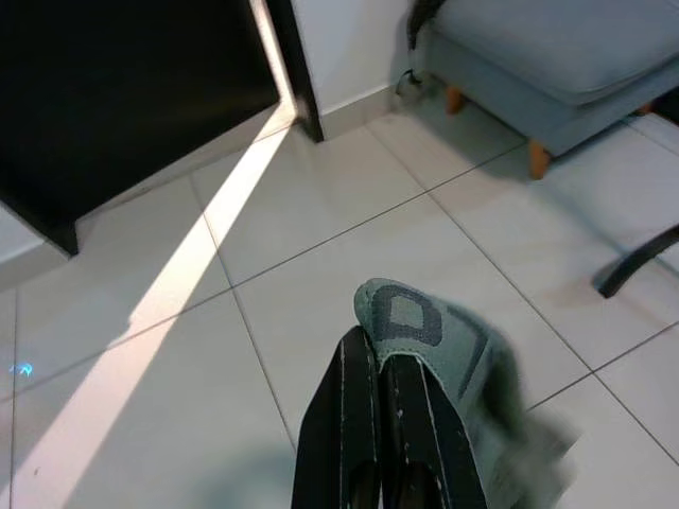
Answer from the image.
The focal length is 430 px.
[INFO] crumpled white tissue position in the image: not visible
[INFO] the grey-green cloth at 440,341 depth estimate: 11.0 centimetres
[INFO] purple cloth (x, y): not found
